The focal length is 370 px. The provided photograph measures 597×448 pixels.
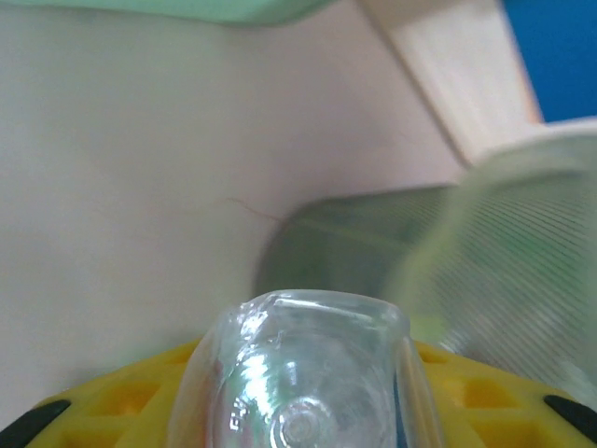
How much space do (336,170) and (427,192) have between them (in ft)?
0.538

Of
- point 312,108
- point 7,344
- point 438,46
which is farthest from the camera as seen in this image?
point 438,46

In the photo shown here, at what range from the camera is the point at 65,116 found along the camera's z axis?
0.240m

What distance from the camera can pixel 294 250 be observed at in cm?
32.8

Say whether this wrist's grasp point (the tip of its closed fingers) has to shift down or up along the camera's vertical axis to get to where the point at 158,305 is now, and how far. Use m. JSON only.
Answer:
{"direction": "down", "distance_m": 0.029}

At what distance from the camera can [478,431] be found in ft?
0.187

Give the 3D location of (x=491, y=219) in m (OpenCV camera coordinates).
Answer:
(0.097, -0.002, 0.183)

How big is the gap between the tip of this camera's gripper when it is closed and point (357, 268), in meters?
0.169

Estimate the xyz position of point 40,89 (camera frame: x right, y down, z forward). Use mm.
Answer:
(-164, -85, 231)

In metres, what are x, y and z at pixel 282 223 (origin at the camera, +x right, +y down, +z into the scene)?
(-0.017, 0.000, 0.369)

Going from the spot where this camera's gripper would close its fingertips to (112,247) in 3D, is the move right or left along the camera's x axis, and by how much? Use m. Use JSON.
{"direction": "left", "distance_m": 0.135}

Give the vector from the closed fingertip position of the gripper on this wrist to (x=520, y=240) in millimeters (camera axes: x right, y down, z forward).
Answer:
(98, -27, 70)

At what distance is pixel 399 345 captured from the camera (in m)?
0.085

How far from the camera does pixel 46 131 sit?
0.233 metres

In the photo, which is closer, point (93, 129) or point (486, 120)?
point (93, 129)

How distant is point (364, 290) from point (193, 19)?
24.6 centimetres

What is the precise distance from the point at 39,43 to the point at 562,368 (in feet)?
1.069

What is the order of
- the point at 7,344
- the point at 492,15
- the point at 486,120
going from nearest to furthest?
1. the point at 7,344
2. the point at 492,15
3. the point at 486,120

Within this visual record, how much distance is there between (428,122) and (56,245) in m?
0.518

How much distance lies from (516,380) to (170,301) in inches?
10.56

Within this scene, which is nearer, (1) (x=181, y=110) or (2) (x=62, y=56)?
(2) (x=62, y=56)

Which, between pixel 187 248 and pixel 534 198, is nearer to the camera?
pixel 534 198

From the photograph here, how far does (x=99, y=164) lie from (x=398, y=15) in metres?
0.414

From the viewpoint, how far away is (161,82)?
283 millimetres

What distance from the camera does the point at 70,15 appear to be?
24.0 cm

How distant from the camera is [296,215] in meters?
0.369

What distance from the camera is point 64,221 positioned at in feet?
0.792
